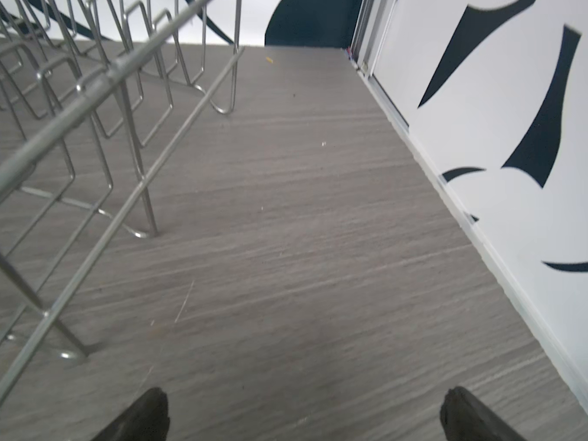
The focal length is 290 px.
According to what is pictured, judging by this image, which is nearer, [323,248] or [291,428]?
[291,428]

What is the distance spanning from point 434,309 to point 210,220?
0.18 m

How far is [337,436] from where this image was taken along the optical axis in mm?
153

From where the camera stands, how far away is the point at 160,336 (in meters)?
0.17

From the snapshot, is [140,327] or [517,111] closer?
[140,327]

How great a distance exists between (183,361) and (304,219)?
0.13 metres

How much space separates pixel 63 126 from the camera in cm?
9.1

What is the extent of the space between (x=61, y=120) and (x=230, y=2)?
15.11 inches

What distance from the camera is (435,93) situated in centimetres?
36.0

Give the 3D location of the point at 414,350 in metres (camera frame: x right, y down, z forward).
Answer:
(0.081, 0.082, 0.187)

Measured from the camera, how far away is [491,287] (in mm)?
224

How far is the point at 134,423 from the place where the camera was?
7.5cm

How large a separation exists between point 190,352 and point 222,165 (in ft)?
0.49

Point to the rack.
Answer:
[46, 121]

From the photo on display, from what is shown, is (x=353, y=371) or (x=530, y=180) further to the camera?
(x=530, y=180)

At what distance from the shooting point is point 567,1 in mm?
222

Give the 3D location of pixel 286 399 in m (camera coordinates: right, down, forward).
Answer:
(-0.004, 0.095, 0.161)

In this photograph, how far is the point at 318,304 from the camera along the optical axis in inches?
7.78
